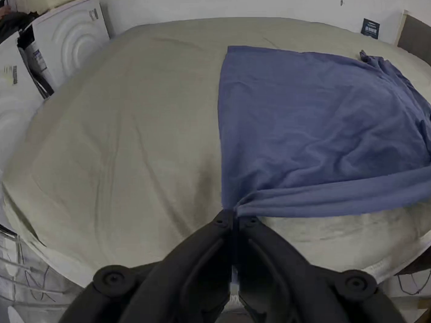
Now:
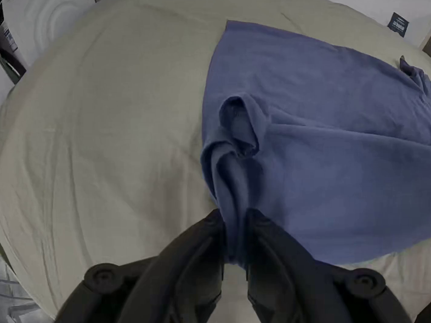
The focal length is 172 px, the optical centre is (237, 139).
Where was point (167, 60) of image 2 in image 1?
[195, 69]
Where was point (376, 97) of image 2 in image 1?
[332, 76]
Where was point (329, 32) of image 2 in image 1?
[300, 45]
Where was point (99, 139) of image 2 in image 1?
[158, 107]
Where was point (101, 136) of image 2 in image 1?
[159, 106]
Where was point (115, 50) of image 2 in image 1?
[153, 66]
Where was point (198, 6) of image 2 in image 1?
[205, 38]
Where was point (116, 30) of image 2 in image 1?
[147, 55]
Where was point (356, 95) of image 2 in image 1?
[316, 76]
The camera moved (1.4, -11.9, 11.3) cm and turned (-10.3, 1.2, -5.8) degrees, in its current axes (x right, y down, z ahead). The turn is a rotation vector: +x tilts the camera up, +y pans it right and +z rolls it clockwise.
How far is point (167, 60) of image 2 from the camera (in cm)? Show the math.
Same point in image 1: (195, 69)
Lens distortion: too large to triangulate
Estimated depth ≈ 21.1 cm
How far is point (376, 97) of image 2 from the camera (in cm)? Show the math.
Same point in image 1: (332, 76)
Lens distortion: too large to triangulate
Estimated depth ≈ 20.7 cm
